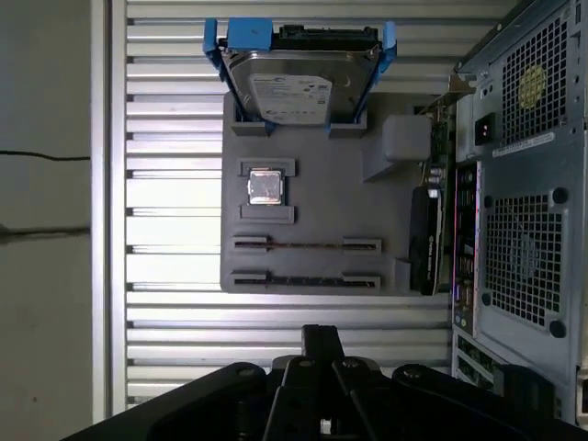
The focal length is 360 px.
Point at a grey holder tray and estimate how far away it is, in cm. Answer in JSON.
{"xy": [322, 197], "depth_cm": 36.6}
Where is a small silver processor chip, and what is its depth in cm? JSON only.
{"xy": [267, 186], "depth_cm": 35.5}
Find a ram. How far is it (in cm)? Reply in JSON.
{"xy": [308, 244], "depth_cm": 36.4}
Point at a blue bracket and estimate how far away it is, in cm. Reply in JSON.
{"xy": [248, 34], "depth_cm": 21.5}
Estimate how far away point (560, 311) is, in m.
0.218
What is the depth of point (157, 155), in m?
0.375
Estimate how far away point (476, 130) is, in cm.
34.4
